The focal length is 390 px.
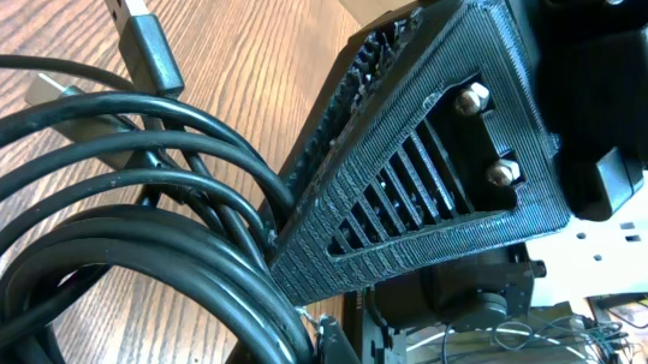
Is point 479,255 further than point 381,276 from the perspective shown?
Yes

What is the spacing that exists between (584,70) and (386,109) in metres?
0.045

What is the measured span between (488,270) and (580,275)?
60 millimetres

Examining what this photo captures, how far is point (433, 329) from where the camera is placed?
33.2cm

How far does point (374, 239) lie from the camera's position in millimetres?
98

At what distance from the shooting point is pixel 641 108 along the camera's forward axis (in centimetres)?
8.7

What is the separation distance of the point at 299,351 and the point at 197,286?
0.077 feet

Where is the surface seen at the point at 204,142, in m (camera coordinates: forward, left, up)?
(0.086, 0.027, 0.009)

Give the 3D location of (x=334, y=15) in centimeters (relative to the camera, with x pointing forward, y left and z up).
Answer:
(67.9, -1.7, 28.6)

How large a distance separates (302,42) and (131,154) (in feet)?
1.637

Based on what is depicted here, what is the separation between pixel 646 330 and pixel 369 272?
1733 mm

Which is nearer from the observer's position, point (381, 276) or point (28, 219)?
point (28, 219)

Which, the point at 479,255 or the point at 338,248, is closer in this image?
the point at 338,248

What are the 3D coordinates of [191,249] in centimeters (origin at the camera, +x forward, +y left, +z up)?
(7.4, 2.6, -1.3)

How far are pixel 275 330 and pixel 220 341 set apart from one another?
0.230 metres

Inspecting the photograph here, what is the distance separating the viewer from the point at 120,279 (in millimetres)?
239

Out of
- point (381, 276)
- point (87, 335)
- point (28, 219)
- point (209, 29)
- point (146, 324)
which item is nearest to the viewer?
point (28, 219)

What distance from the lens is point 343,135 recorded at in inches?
3.81

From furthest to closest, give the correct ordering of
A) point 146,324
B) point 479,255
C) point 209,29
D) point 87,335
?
1. point 209,29
2. point 479,255
3. point 146,324
4. point 87,335

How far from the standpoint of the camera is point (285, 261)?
0.094 m

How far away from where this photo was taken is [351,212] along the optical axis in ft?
0.314

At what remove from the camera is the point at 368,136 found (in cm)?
9.1

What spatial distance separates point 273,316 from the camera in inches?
2.86
